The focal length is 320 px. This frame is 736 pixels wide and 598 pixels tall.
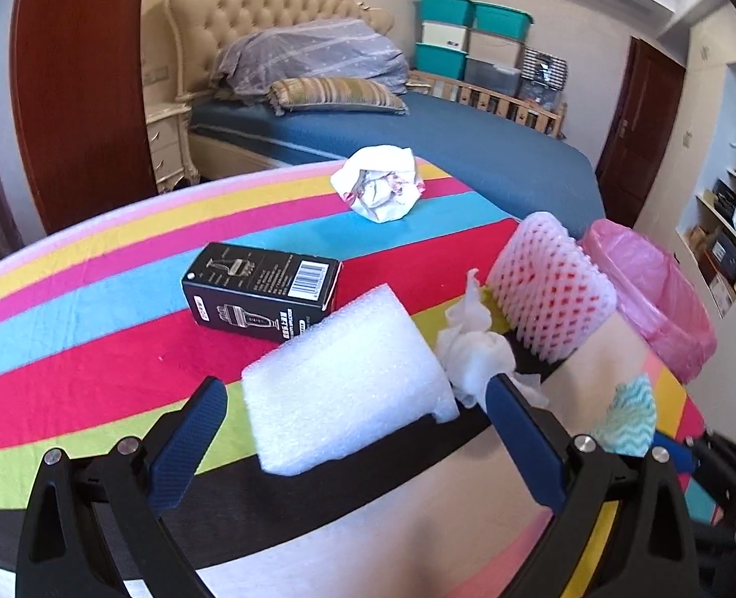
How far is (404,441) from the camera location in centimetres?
14.6

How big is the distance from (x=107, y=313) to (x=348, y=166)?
227 millimetres

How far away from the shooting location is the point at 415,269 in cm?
24.3

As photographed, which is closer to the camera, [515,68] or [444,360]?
[444,360]

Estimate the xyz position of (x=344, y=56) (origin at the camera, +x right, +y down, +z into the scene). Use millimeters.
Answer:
(-120, -1344, 1373)

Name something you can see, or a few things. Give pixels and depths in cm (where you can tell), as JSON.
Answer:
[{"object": "knotted white tissue", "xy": [476, 359], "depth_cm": 14.6}, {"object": "black box", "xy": [261, 292], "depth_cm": 15.4}, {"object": "bed", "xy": [460, 159], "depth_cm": 84.4}, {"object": "pink foam net", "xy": [552, 292]}, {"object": "striped table", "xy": [102, 364], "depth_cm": 14.5}, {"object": "white foam block", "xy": [348, 389], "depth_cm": 11.8}]

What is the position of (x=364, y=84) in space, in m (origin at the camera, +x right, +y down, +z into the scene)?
(-0.007, -0.911, 1.119)

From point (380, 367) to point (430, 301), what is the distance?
4.33 inches

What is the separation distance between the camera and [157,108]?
1.090 metres

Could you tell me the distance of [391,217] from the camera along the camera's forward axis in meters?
0.289

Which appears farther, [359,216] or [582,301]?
[359,216]

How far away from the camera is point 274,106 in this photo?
1048mm

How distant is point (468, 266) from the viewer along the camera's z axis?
0.838 ft

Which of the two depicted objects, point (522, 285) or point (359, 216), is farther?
point (359, 216)

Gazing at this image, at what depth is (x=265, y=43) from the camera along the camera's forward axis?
1.083m

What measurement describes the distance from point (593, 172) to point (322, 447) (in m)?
1.880

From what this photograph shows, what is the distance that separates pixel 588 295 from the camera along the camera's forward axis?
148mm

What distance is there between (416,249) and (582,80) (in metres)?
4.051
